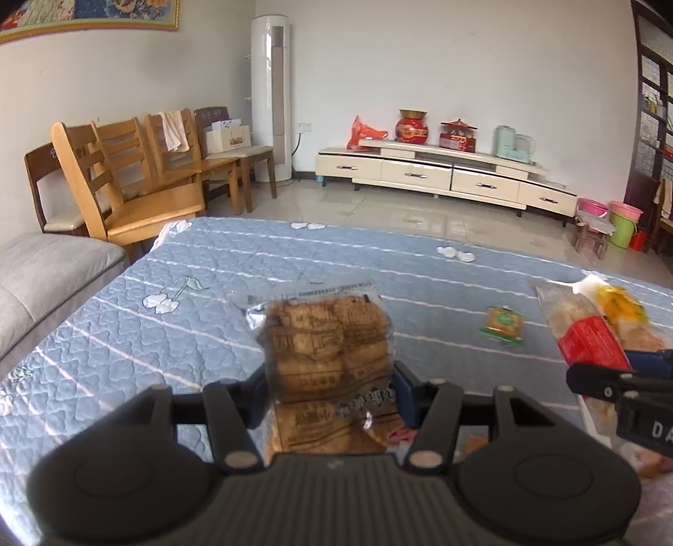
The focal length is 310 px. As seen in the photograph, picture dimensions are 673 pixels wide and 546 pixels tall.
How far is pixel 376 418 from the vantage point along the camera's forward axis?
0.120 meters

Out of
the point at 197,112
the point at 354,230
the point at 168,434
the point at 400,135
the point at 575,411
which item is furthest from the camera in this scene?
the point at 400,135

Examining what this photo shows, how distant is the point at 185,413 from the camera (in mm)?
84

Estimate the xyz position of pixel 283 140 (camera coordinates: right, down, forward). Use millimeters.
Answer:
(-466, -1404, 2613)

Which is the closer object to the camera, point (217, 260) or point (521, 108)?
point (217, 260)

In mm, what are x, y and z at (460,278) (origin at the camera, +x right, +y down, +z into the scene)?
(177, -22, 418)

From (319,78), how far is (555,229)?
94.23 inches

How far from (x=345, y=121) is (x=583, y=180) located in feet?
7.173

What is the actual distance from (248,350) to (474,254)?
1.255 ft

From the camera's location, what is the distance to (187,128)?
1785 millimetres

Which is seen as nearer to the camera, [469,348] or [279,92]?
[469,348]

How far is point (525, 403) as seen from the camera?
0.078 meters

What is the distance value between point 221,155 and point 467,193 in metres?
1.850

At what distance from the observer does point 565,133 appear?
1819 millimetres

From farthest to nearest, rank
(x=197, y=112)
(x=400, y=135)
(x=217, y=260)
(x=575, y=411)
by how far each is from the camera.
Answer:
(x=400, y=135)
(x=197, y=112)
(x=217, y=260)
(x=575, y=411)

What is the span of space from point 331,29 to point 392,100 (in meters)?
0.890

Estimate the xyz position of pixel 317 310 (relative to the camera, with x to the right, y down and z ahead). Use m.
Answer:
(-0.007, 0.007, 0.125)

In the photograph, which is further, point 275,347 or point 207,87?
point 207,87

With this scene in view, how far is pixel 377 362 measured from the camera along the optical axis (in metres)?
0.125

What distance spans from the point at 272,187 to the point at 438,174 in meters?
1.296

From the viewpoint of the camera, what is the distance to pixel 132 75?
4.407 ft

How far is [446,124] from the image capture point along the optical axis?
207.9 cm

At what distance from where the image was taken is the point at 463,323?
33.6cm
